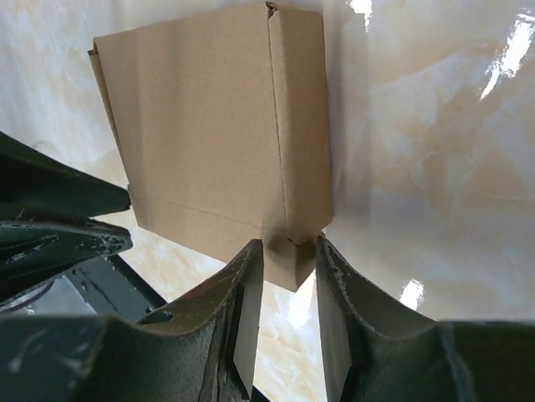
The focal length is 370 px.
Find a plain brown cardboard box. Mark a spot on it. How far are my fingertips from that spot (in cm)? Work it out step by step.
Where the fingertips would meet: pixel (289, 247), depth ≈ 14.9 cm
Plain brown cardboard box: pixel (215, 96), depth ≈ 14.2 cm
Forward = object depth - fingertip depth = 14.2 - 14.9 = -0.7 cm
Right of the fingertips ≈ -2.9 cm
Down from the fingertips ≈ -5.9 cm
Total distance = √(forward² + right² + down²) = √((-0.7)² + (-2.9)² + (-5.9)²) = 6.6 cm
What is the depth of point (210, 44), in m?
0.135
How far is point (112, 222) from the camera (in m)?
0.330
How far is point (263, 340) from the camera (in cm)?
23.1
